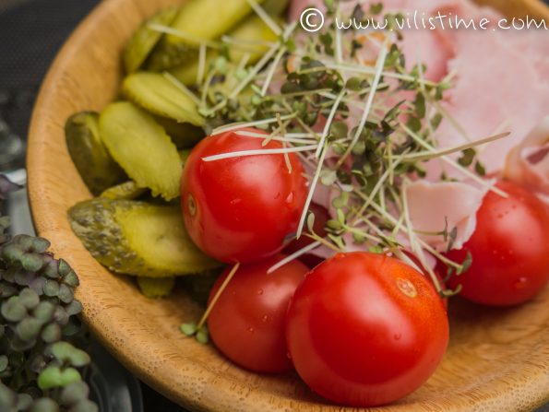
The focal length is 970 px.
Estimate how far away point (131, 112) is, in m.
0.225
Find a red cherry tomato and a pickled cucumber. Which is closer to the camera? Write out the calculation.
Red cherry tomato: pixel (365, 329), depth ≈ 18.2 cm
Pickled cucumber: pixel (138, 238), depth ≈ 21.0 cm
Comparison: 18.2 < 21.0
Closer: red cherry tomato
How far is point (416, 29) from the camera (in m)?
0.244
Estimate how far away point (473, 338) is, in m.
0.219
